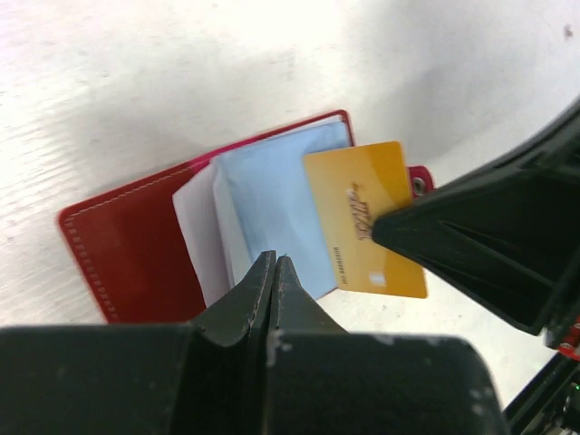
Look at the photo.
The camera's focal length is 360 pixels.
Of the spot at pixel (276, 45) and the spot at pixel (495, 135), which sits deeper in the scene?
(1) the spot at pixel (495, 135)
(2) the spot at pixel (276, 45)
1
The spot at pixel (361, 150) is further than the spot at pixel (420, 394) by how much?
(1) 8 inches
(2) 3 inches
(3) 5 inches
3
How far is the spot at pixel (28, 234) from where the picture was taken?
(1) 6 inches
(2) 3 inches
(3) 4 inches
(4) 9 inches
1
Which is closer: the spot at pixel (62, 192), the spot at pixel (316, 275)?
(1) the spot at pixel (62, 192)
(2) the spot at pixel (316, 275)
1
